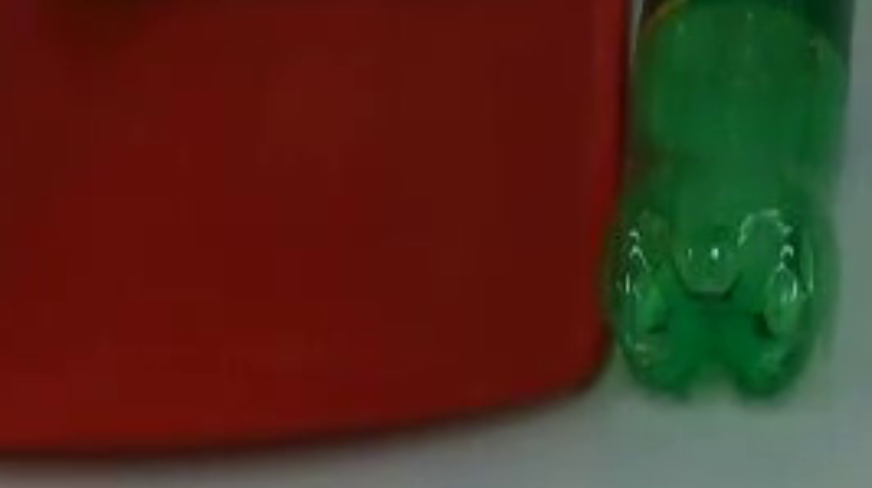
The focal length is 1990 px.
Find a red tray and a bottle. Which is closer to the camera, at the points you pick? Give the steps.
Red tray: at (283, 191), depth ≈ 57.5 cm
Bottle: at (719, 260), depth ≈ 48.1 cm
Depths: 48.1 < 57.5
Answer: bottle
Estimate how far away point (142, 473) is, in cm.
51.1
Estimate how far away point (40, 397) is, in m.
0.507
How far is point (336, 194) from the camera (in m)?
0.573
